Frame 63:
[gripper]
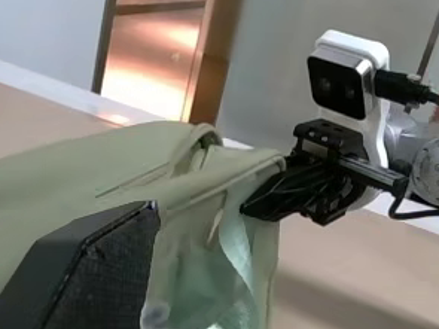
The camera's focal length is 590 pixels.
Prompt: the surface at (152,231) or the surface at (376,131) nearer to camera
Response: That's the surface at (152,231).

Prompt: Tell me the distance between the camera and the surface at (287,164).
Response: It's about 369 millimeters away.

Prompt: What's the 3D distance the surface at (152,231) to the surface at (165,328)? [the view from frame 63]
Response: They're about 236 millimeters apart.

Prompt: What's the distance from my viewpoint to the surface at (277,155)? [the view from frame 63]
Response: Looks like 364 millimeters.

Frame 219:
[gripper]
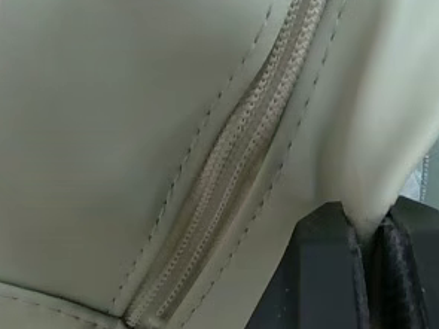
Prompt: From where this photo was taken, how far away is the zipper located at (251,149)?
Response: Depth: 102 millimeters.

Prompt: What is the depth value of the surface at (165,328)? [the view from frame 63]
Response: That's 327 millimeters.

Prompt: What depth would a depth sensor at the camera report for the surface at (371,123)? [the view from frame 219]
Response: 91 millimeters from the camera.

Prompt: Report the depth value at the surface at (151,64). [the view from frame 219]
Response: It's 103 millimeters away.

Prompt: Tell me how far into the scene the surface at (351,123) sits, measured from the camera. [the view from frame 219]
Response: It's roughly 92 millimeters from the lens.

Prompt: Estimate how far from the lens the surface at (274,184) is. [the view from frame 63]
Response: 357 millimeters from the camera.

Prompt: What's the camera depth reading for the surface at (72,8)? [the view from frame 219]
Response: Estimated at 106 millimeters.

